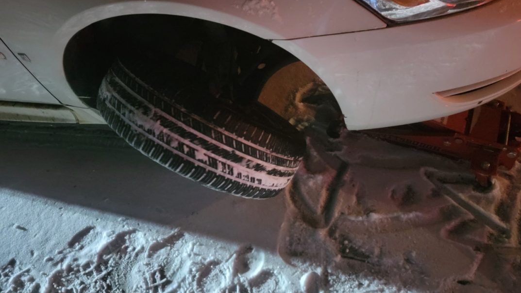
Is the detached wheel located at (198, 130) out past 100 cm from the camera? Yes
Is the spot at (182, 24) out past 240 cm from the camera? No
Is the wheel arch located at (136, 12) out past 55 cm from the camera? Yes
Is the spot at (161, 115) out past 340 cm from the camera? No
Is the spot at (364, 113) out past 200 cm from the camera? No
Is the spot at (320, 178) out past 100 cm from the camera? Yes
